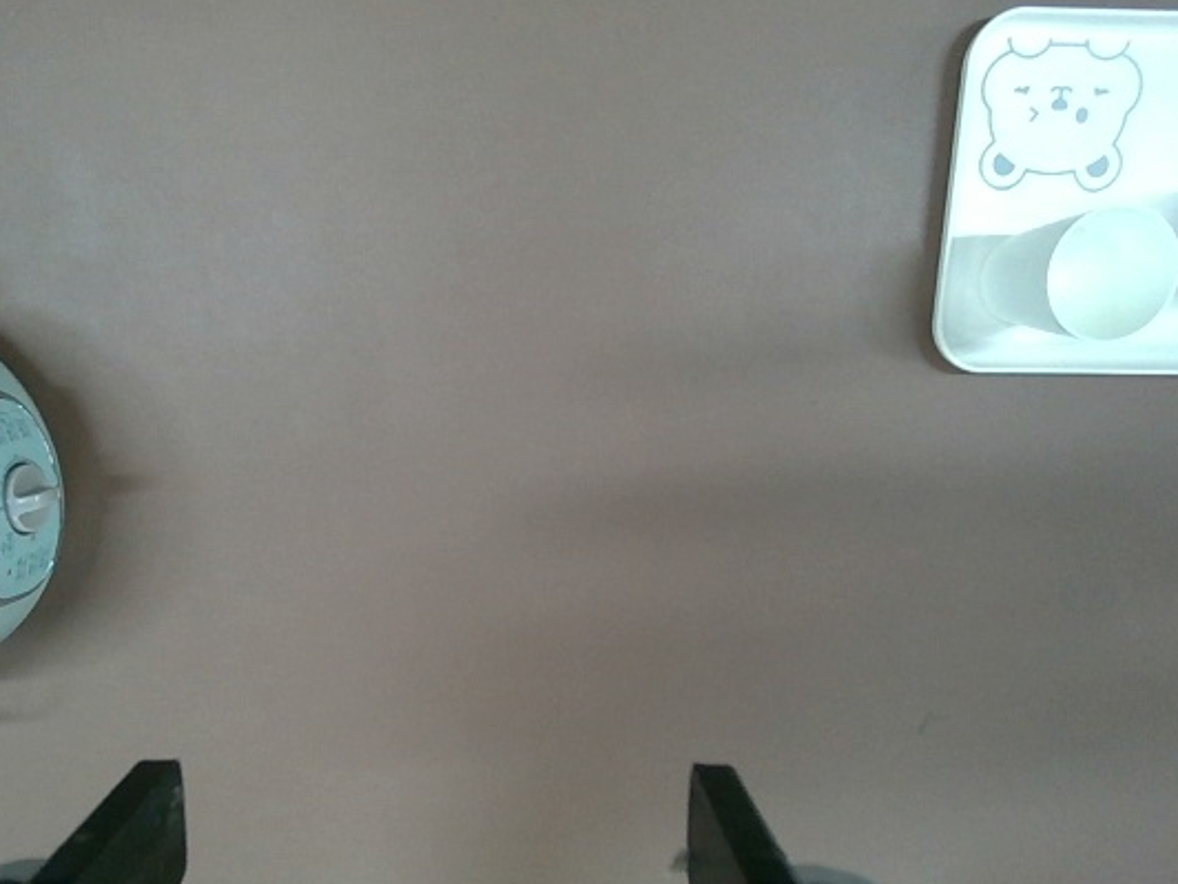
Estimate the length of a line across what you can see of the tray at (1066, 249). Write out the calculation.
Real span ≈ 22.3 cm
Edges: (1062, 9), (1062, 371)
Span in pixels = 371 − 9 = 362 px
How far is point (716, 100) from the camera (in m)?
0.533
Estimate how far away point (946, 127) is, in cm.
54.2
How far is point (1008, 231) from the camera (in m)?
0.554
